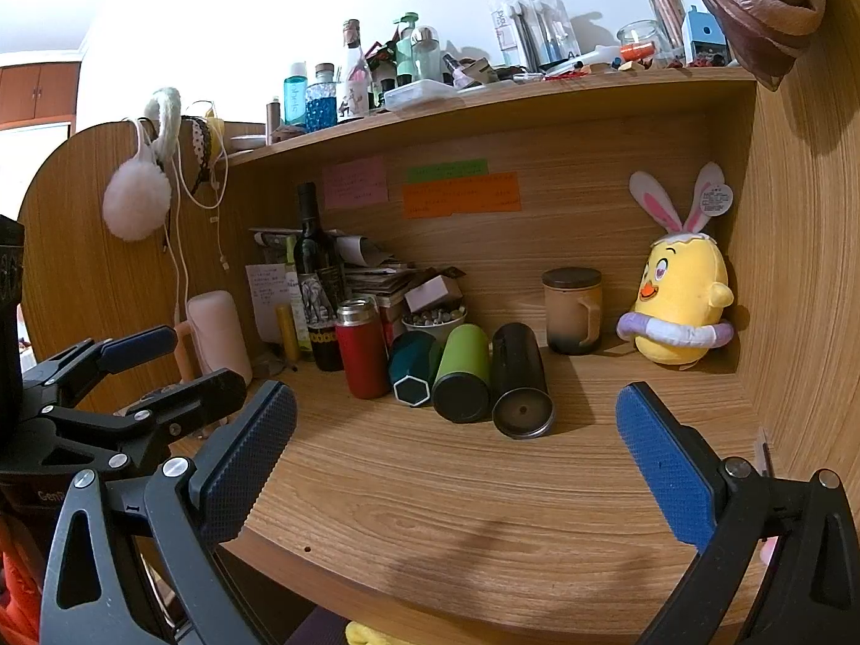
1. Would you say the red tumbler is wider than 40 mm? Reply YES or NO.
YES.
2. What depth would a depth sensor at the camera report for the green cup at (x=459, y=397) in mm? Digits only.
407
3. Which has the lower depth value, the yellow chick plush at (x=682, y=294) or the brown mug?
yellow chick plush
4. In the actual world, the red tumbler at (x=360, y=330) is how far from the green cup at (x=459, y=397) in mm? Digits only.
152
